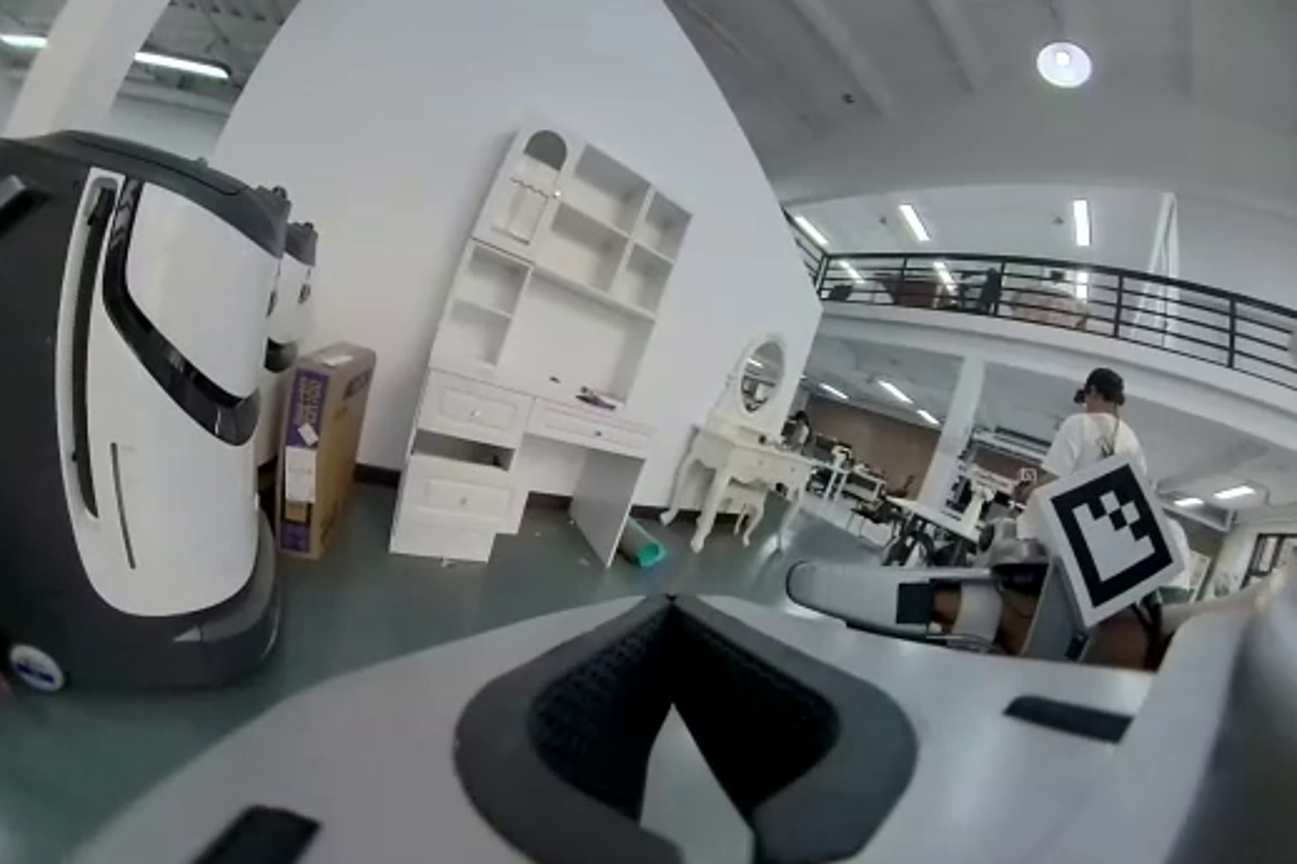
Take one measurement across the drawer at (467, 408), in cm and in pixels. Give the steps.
Actual size ≈ 37.4 cm
Opposite edges: (423, 398), (525, 423)
Size in the image = √((525 − 423)² + (423 − 398)²) = 105 px
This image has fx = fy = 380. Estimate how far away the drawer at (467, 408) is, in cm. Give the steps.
Distance from the camera = focal length × actual size ÷ size in the image = 380 × 37.4 ÷ 105 = 135.4 cm
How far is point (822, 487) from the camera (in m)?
5.871
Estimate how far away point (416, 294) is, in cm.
151.5
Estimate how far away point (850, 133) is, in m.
3.937
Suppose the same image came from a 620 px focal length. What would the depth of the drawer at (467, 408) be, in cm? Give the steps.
Distance from the camera = focal length × actual size ÷ size in the image = 620 × 37.4 ÷ 105 = 220.8 cm
